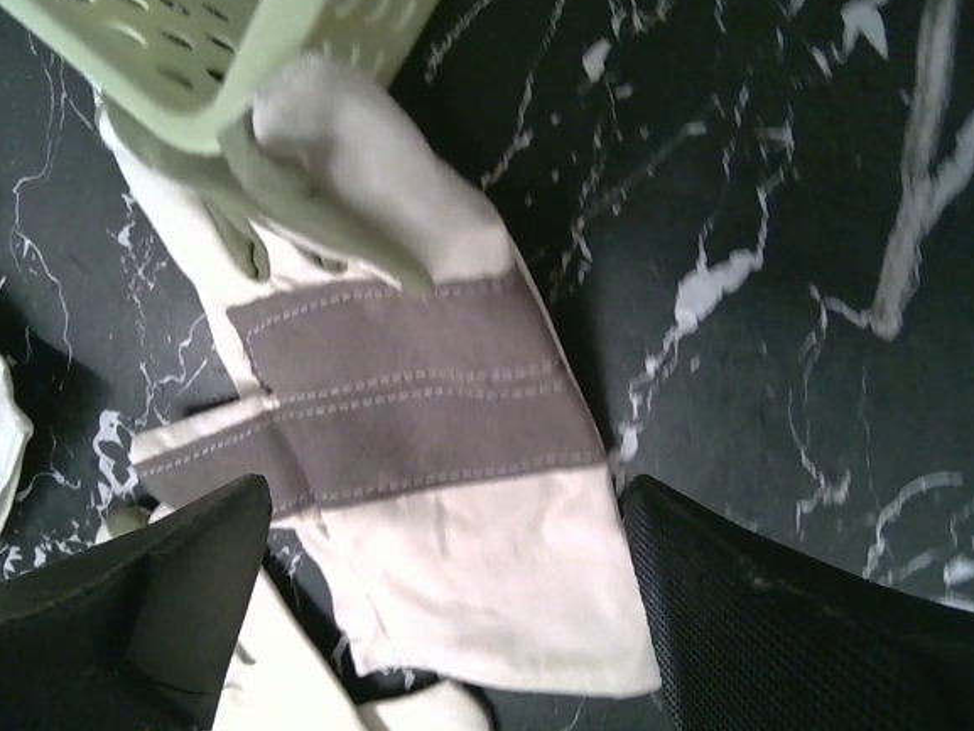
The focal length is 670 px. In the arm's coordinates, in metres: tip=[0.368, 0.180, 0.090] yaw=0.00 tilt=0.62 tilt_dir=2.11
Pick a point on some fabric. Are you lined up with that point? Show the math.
Fabric: pixel (417, 431)
Where the gripper would land if it went straight down: (515, 405)
Offset right in the image: about -0.033 m
Offset up in the image: about -0.014 m
Image right, in the arm's axes = (cos(yaw), sin(yaw)) = (cos(0.00), sin(0.00)) = (1.000, 0.000)
Image up, in the arm's axes = (-sin(yaw), cos(yaw)) = (0.000, 1.000)
Move = offset right * image right + offset up * image up = -0.033 * (1.000, 0.000) + (-0.014) * (0.000, 1.000) = (-0.033, -0.014) m
Goal = tip + move = (0.368, 0.180) + (-0.033, -0.014) = (0.335, 0.166) m
Length of the move = sqrt((-0.033)^2 + (-0.014)^2) = 0.036 m
Lined up (within 0.02 m)? 0.036 >= 0.02, so no
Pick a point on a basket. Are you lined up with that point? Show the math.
Basket: pixel (181, 56)
Where the gripper would land if it went straight down: (515, 405)
Offset right in the image: about -0.064 m
Offset up in the image: about 0.090 m
Image right, in the arm's axes = (cos(yaw), sin(yaw)) = (cos(0.00), sin(0.00)) = (1.000, 0.000)
Image up, in the arm's axes = (-sin(yaw), cos(yaw)) = (0.000, 1.000)
Move = offset right * image right + offset up * image up = -0.064 * (1.000, 0.000) + 0.090 * (0.000, 1.000) = (-0.064, 0.090) m
Goal = tip + move = (0.368, 0.180) + (-0.064, 0.090) = (0.304, 0.270) m
Length of the move = sqrt((-0.064)^2 + 0.090^2) = 0.110 m
Lined up (within 0.02 m)? 0.110 >= 0.02, so no
